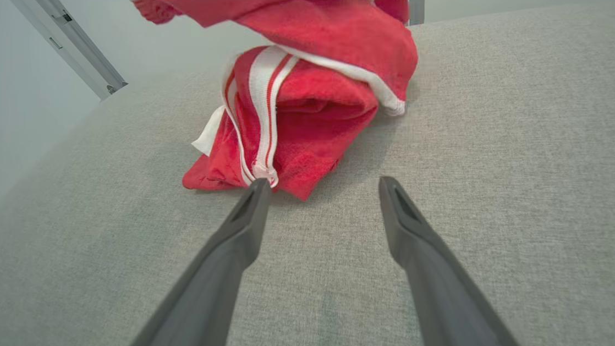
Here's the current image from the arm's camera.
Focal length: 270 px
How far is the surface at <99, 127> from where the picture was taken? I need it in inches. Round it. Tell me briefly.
Depth: 17 inches.
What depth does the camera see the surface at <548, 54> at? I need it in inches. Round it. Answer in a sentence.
It's roughly 9 inches from the lens.
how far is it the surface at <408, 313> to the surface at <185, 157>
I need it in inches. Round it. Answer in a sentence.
I get 10 inches.
